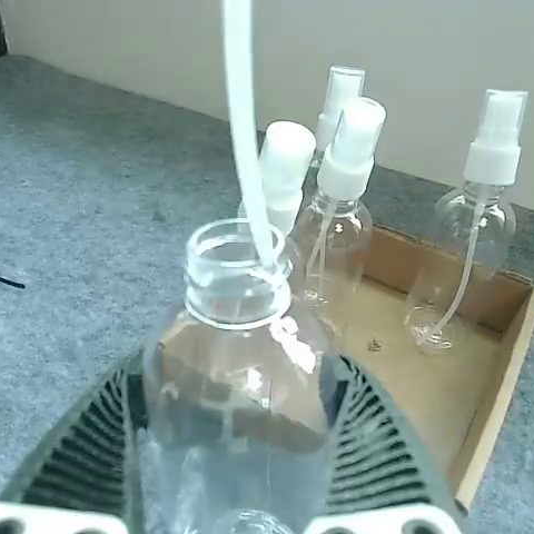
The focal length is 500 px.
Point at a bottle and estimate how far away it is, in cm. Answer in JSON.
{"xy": [472, 228], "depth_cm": 25.0}
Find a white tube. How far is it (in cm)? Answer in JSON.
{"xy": [254, 206], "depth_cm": 9.0}
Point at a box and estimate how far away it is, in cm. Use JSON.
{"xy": [454, 395], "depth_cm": 27.0}
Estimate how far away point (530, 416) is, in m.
0.263
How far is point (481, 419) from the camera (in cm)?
22.9
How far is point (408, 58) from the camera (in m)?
0.422
